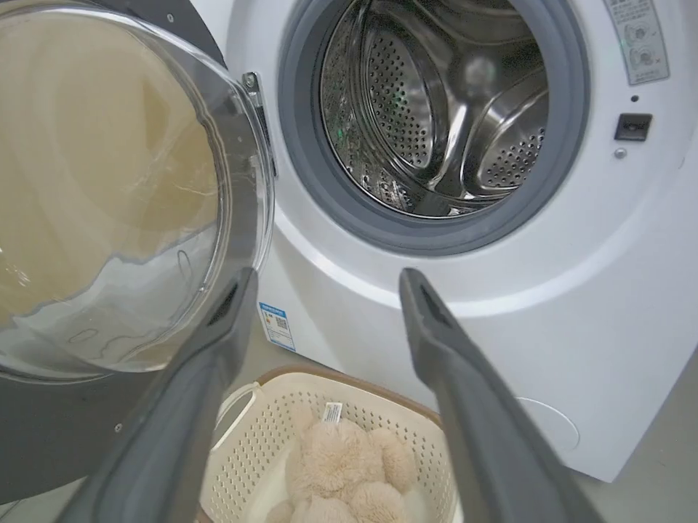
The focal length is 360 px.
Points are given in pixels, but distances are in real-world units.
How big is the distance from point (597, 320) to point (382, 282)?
0.253 meters

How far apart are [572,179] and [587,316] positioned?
0.144 metres

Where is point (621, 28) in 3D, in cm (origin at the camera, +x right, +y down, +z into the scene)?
(20.4, -17.5, 27.0)

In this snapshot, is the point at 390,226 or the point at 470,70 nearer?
the point at 390,226

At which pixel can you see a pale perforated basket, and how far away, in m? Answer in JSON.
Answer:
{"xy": [265, 436], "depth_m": 0.533}

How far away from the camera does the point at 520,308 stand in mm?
416

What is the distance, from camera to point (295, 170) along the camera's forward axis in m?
0.500

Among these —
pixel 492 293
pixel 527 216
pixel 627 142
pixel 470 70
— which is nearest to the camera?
pixel 627 142

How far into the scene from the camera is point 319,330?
2.097ft

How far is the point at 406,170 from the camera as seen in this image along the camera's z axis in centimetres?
81.6

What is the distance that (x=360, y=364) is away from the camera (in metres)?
0.626

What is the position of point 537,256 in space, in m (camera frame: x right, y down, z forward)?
(0.200, -0.005, 0.394)

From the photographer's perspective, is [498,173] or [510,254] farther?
[498,173]

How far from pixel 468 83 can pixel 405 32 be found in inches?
6.27

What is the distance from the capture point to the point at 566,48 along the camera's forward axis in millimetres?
291

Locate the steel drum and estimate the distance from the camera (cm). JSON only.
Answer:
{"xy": [439, 109], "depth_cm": 72.3}

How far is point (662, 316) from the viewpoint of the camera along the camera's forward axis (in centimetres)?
34.4

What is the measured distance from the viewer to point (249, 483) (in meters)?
0.511

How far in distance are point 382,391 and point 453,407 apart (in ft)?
1.458

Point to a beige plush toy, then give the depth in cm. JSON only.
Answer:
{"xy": [337, 465], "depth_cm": 44.4}

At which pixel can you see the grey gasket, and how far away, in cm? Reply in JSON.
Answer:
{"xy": [308, 182], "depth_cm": 50.2}
